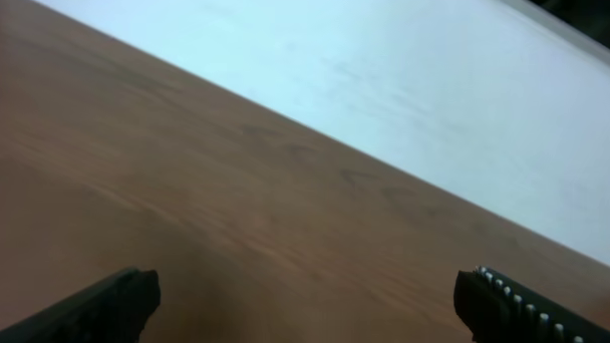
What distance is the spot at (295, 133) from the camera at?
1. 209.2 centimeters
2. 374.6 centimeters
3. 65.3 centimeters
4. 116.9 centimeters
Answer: 3
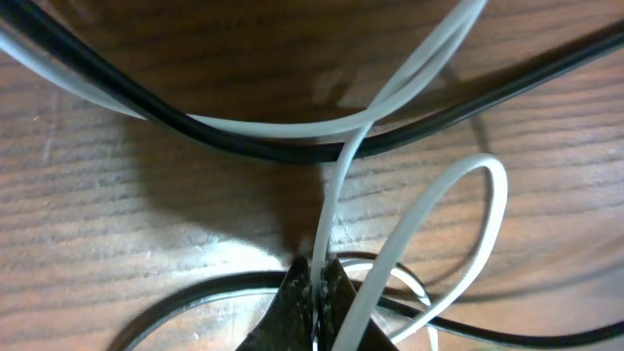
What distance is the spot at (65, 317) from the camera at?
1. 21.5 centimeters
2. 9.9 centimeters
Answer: 2
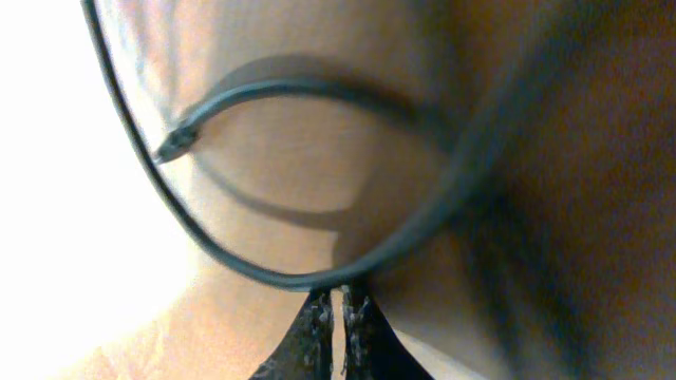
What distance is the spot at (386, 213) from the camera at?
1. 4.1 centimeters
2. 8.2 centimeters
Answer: 2
